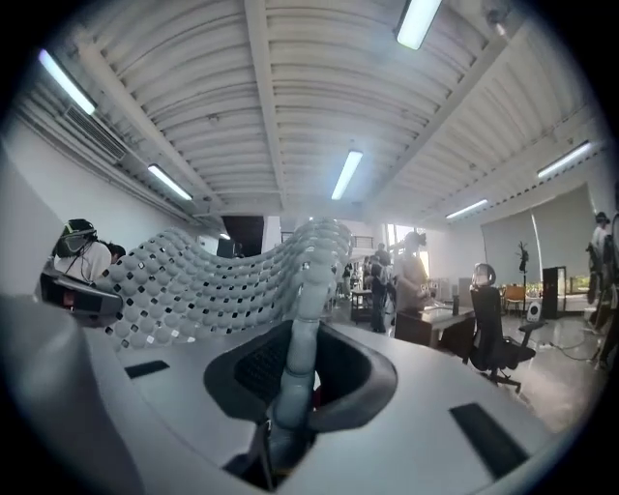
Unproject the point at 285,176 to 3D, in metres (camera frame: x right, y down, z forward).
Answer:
(-0.388, -1.380, 2.537)

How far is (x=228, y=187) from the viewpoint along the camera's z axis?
277.7 cm

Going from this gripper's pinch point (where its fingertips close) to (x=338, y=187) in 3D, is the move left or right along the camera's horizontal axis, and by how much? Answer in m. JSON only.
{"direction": "right", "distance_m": 0.542}

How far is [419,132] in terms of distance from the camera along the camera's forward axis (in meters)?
1.307

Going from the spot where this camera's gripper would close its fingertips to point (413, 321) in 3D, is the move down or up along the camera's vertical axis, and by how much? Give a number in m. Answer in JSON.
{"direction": "down", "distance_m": 0.573}

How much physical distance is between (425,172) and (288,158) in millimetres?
2389

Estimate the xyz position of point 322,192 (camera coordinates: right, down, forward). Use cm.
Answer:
(34.9, -126.5, 307.4)

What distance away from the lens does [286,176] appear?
253.7cm

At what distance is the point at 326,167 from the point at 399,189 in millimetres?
1644

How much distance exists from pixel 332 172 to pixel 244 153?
150.0 centimetres

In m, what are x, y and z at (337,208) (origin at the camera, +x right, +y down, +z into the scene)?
(0.794, -1.099, 3.690)

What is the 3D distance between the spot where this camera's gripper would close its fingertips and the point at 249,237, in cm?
454.8

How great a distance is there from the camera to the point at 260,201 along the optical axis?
3526 mm

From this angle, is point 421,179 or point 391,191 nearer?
point 421,179

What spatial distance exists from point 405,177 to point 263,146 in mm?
2495

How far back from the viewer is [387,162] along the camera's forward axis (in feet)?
6.499

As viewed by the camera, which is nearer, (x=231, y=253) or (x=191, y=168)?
(x=191, y=168)

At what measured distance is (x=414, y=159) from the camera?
1571 millimetres

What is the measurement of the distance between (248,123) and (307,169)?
1.205 m

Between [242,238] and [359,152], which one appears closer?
[359,152]

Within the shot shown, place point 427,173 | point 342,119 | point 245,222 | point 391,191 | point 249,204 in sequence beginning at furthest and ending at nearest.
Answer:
point 245,222, point 249,204, point 391,191, point 427,173, point 342,119

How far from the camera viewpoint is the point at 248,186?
9.189 ft

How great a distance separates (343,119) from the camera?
1.363m

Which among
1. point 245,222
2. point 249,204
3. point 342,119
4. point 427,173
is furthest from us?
point 245,222

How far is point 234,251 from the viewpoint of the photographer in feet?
12.075

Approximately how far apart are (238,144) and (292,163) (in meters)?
0.897

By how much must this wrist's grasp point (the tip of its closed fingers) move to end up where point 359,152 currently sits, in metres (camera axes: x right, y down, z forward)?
(0.650, -1.252, 1.424)
